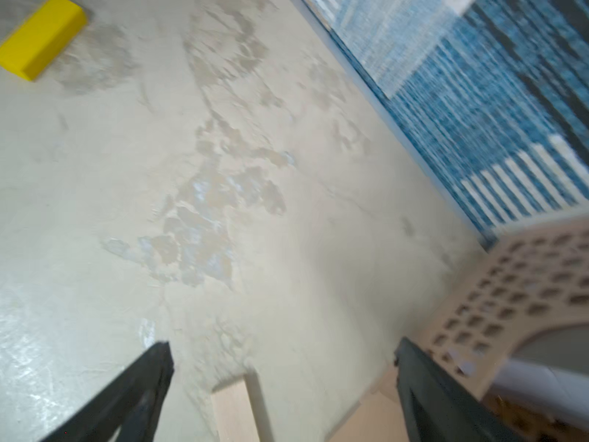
Q: Tool tip moves 430 mm along its heading. Still short of the yellow block at x=36, y=42 afterwards?
1) Yes
2) No
A: 2
Q: Is the yellow block at x=36, y=42 rightward of where the gripper currently is?
1) No
2) Yes
A: 1
